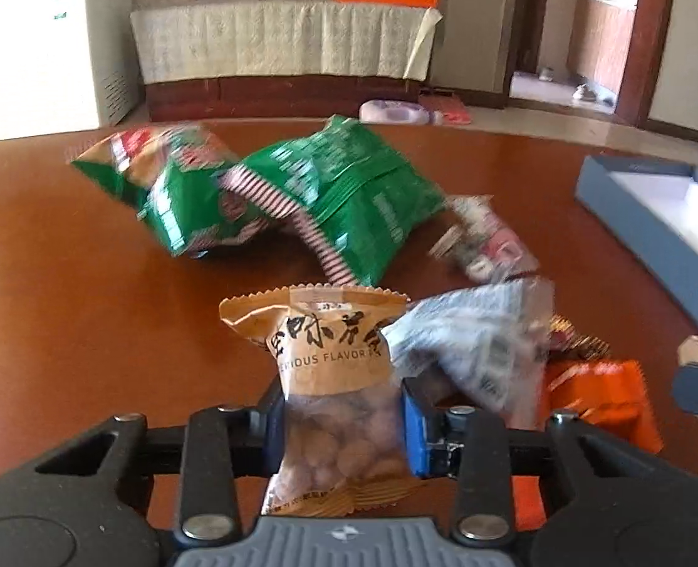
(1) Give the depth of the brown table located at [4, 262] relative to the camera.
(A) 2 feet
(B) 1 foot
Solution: B
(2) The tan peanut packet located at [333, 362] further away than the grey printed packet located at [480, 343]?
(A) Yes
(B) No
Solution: B
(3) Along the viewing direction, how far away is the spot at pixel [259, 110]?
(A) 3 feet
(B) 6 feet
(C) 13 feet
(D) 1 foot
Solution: B
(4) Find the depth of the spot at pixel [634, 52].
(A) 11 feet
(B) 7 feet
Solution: B
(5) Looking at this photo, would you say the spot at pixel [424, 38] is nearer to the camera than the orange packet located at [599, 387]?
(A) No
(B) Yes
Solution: A
